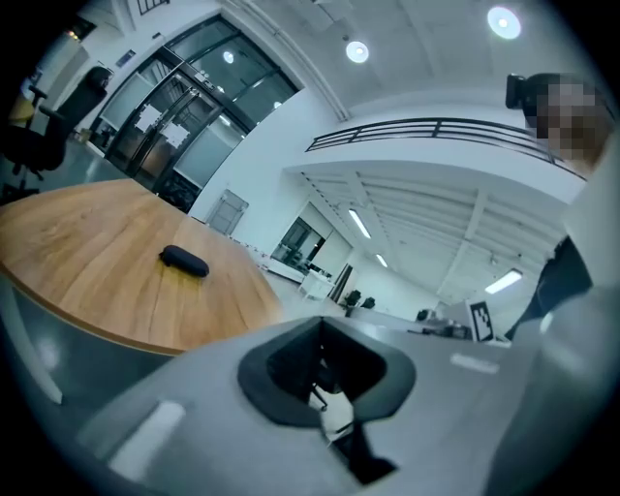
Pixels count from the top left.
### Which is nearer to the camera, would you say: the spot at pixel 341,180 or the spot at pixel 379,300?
The spot at pixel 341,180.

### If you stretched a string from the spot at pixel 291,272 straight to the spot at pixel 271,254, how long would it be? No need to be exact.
About 3 feet.

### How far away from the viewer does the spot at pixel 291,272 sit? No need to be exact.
About 15 feet.

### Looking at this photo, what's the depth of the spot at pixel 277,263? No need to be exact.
About 13 feet.

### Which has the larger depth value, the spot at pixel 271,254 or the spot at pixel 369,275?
The spot at pixel 369,275.

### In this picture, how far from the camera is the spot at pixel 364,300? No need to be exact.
About 17 feet.

